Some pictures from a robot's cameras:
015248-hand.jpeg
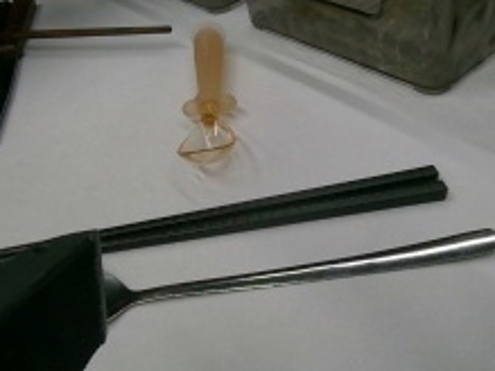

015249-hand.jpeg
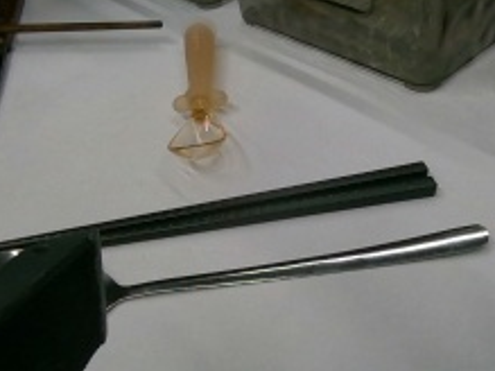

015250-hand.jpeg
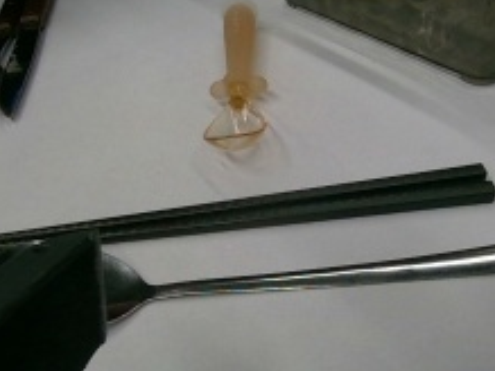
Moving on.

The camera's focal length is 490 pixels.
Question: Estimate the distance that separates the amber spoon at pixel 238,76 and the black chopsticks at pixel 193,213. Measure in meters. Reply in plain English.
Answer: The straight-line distance between the amber spoon at pixel 238,76 and the black chopsticks at pixel 193,213 is 0.089 metres.

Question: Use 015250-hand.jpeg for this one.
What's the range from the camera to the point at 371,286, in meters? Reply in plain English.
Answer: The distance between the camera and the point at 371,286 comes out to 0.156 metres.

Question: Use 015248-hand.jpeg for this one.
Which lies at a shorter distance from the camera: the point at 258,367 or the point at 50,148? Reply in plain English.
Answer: Comparing how far the point at 258,367 and the point at 50,148 are from the camera, the nearer is the point at 258,367.

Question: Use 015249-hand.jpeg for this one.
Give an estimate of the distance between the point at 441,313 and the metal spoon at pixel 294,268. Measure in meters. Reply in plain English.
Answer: Measured point to point, the point at 441,313 and the metal spoon at pixel 294,268 are 0.053 metres apart.

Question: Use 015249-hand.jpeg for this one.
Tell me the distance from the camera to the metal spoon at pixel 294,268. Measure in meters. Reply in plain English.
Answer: The metal spoon at pixel 294,268 sits 0.176 metres from the camera.

